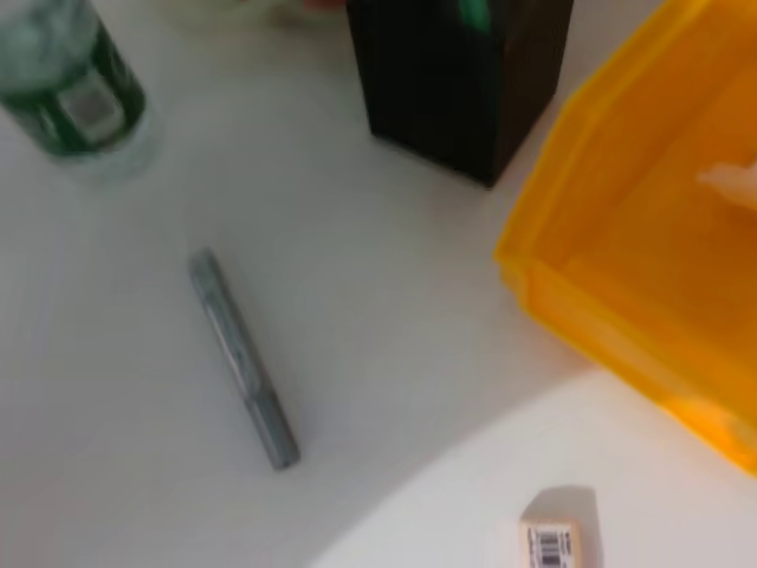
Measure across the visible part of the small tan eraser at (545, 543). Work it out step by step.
Actual size ≈ 2.3 cm
Endpoints: (521, 543), (580, 543)
Apparent size = 580 − 521 = 59 px
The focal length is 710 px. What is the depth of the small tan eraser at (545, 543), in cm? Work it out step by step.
Depth = focal length × actual size / apparent size = 710 × 2.3 / 59 = 27.7 cm
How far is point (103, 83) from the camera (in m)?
0.317
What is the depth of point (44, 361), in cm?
33.1
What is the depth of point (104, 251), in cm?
35.4
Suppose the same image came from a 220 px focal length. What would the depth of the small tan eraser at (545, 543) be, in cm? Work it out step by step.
Depth = focal length × actual size / apparent size = 220 × 2.3 / 59 = 8.6 cm
